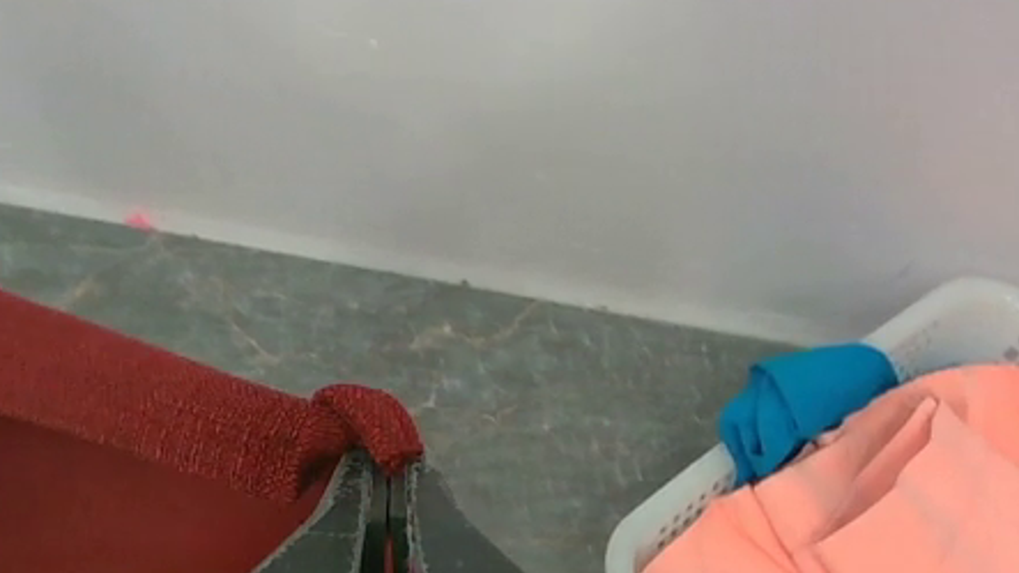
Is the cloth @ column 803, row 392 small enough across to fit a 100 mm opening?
yes
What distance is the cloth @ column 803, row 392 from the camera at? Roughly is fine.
~509 mm
